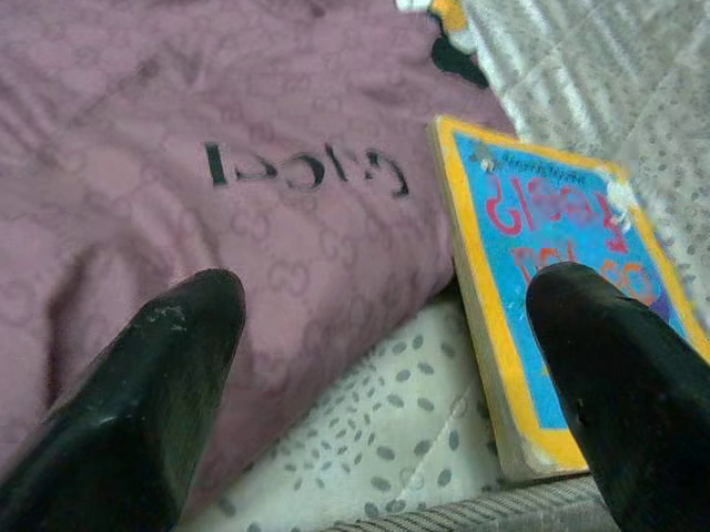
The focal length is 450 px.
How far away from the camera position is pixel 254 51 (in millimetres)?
257

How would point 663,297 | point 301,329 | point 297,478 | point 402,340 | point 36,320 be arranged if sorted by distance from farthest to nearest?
point 663,297
point 402,340
point 297,478
point 301,329
point 36,320

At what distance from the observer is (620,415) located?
68mm

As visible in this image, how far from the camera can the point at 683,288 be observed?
10.20 inches

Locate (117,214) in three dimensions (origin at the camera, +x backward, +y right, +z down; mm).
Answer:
(-138, -74, -16)

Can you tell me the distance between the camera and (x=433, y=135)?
0.743ft

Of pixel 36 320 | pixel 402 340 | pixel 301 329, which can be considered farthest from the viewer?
pixel 402 340

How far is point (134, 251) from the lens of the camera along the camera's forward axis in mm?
131

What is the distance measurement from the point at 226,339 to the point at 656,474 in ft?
0.244

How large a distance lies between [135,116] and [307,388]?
0.127m

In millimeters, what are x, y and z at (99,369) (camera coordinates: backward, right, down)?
(-62, -35, 14)

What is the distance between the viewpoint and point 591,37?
394 millimetres

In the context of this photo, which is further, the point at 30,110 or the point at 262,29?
the point at 262,29

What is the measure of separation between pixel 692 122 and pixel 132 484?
0.437m

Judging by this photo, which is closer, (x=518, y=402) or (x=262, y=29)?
(x=518, y=402)

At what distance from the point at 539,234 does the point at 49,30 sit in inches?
10.81

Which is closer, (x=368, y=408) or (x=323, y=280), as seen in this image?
(x=323, y=280)

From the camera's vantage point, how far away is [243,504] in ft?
0.540

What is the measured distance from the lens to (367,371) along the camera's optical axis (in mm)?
197

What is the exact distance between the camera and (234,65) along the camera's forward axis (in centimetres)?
24.0

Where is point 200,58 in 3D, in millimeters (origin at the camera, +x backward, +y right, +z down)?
(-243, -85, -112)

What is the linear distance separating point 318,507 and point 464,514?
55mm

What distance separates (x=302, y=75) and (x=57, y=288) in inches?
6.63
